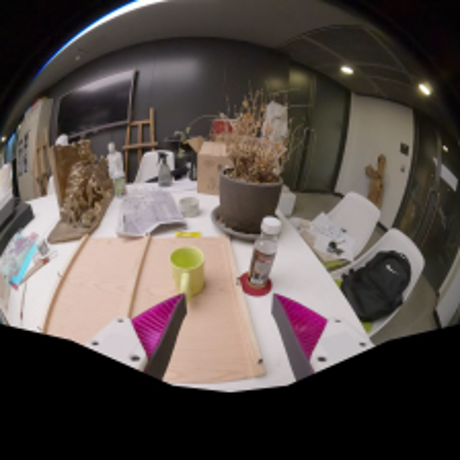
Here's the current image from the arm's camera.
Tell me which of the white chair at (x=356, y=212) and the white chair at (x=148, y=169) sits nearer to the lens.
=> white chair at (x=356, y=212)
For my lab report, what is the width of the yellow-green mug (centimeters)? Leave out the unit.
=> 6.3
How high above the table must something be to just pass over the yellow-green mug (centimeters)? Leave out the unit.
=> 9.5
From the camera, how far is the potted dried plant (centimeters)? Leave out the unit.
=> 54.2
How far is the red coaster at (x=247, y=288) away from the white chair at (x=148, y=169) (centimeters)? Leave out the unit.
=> 172.2
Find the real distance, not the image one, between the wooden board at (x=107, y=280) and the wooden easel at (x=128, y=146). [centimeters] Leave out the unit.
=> 234.0
